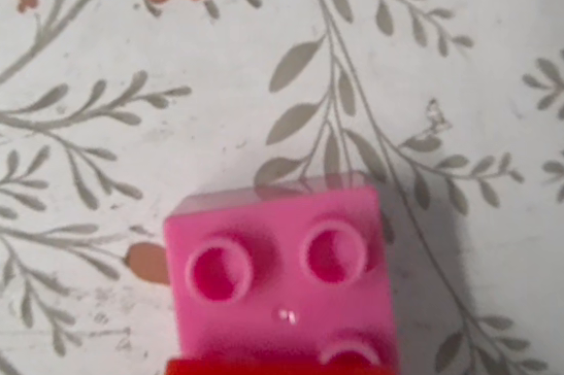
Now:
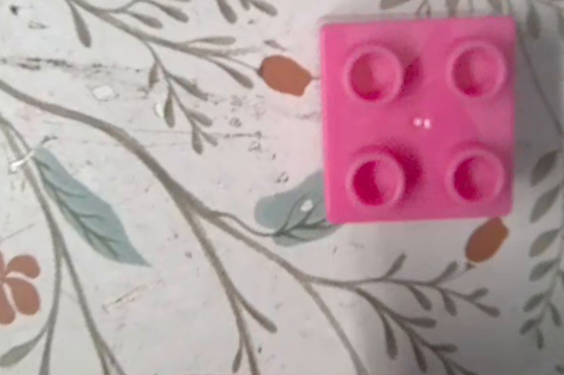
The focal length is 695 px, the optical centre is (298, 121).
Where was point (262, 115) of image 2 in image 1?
[131, 309]
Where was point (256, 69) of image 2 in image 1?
[122, 258]
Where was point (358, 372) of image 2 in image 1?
out of view
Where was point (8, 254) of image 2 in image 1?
out of view
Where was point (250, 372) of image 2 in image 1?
out of view
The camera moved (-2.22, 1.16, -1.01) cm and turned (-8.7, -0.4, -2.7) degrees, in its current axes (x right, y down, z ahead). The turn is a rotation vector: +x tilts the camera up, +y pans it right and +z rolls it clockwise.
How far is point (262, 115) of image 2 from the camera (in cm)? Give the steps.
Match in image 1: (131, 309)
Lens distortion: small, but non-square pixels can throw off triangulation
Estimated depth: about 13.4 cm
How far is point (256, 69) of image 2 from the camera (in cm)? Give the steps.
Match in image 1: (122, 258)
Lens distortion: small, but non-square pixels can throw off triangulation
Estimated depth: about 13.3 cm
